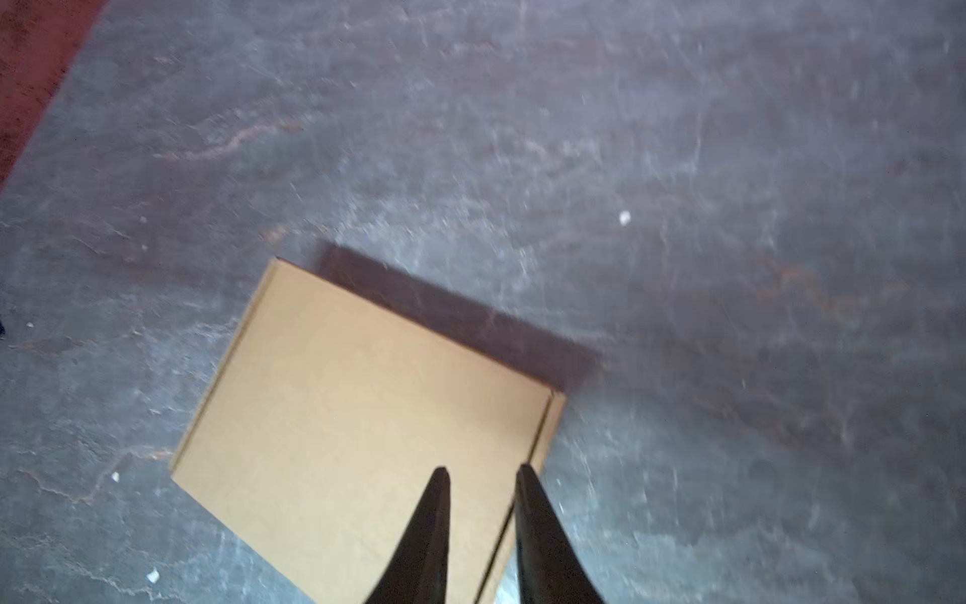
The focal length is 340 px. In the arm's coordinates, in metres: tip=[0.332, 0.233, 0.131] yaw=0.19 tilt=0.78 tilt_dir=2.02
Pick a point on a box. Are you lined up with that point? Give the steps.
Box: at (347, 401)
Spot straight below the gripper: (513, 446)
Gap right in the picture ≈ -0.094 m
Gap up in the picture ≈ 0.021 m
Picture right, in the arm's axes = (cos(yaw), sin(yaw)) = (cos(0.19), sin(0.19)) = (0.982, 0.189)
Picture up, in the arm's axes = (-sin(yaw), cos(yaw)) = (-0.189, 0.982)
Move = gap right * picture right + gap up * picture up = -0.094 * (0.982, 0.189) + 0.021 * (-0.189, 0.982) = (-0.096, 0.003) m
Target = tip + move = (0.332, 0.233) + (-0.096, 0.003) = (0.236, 0.236) m
Length of the move = sqrt((-0.096)^2 + 0.003^2) = 0.096 m
Lined up (within 0.02 m)? 0.096 >= 0.02, so no
